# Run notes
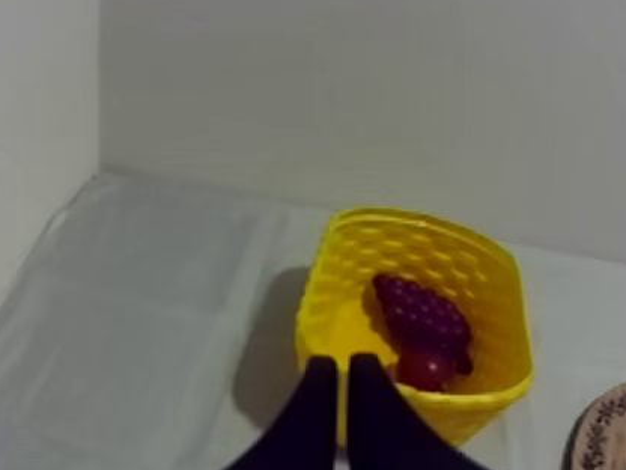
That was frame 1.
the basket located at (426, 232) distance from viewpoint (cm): 59.1
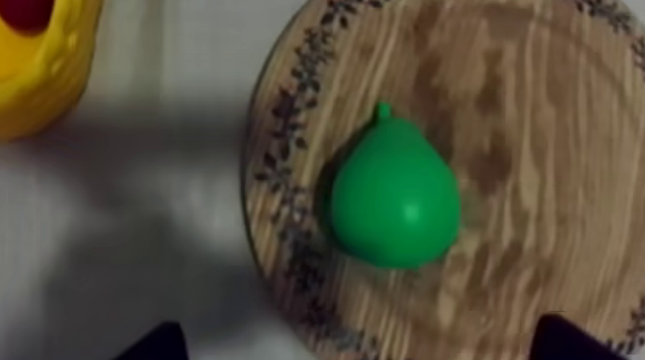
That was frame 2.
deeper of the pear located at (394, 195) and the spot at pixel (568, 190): spot at pixel (568, 190)
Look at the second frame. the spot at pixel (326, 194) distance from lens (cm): 30.4
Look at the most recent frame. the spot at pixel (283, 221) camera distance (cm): 30.2
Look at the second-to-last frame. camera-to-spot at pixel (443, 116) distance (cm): 69.2
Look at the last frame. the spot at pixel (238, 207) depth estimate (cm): 31.2
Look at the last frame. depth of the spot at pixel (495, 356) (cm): 30.4
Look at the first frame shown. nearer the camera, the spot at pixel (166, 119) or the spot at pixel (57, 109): spot at pixel (57, 109)
